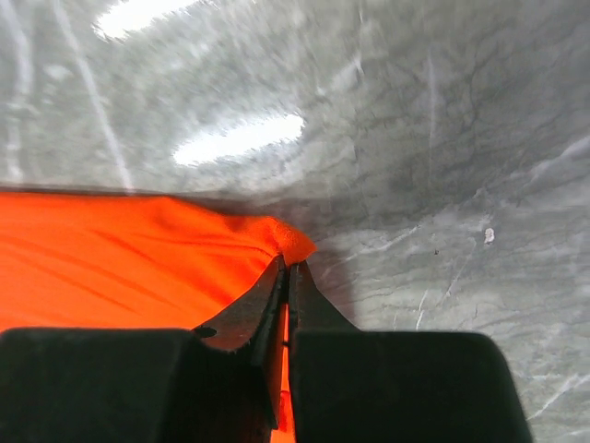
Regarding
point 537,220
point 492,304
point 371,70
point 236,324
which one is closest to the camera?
point 236,324

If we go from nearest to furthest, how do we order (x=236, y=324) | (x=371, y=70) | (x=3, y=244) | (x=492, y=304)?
(x=236, y=324), (x=371, y=70), (x=492, y=304), (x=3, y=244)

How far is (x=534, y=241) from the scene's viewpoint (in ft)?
0.461

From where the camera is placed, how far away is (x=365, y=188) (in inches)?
5.51

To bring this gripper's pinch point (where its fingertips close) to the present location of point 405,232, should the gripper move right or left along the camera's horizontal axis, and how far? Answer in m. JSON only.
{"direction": "right", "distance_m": 0.048}

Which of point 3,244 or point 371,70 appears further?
point 3,244

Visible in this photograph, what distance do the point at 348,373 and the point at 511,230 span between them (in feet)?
0.435

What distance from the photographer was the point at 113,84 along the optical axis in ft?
0.434

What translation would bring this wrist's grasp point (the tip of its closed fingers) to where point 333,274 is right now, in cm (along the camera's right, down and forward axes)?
(2.0, 0.8, 2.4)

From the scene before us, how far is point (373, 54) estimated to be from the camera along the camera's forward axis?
11.0 centimetres

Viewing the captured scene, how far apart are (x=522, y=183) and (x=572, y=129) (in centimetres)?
2.2

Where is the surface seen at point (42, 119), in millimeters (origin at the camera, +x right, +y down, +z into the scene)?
(-107, -41, 148)

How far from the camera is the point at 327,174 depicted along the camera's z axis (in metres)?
0.139

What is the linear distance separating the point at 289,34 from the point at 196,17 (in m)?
0.030

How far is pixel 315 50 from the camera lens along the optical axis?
0.112 m

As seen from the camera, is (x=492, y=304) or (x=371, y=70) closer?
(x=371, y=70)

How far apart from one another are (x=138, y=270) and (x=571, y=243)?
196mm

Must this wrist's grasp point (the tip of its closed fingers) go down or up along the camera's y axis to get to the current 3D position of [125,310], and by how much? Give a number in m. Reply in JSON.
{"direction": "down", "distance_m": 0.034}

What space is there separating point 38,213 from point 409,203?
0.578 feet

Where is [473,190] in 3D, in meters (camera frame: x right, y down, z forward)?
(0.062, -0.011, 0.132)

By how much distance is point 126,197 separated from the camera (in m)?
0.166

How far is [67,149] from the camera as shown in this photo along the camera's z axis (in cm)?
15.5

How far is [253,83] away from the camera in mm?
122

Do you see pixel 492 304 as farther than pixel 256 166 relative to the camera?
Yes

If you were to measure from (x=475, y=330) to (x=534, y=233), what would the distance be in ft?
0.214

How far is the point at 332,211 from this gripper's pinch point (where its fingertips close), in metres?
0.028

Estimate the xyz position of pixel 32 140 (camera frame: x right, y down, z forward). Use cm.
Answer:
(-11.7, -3.4, 15.6)
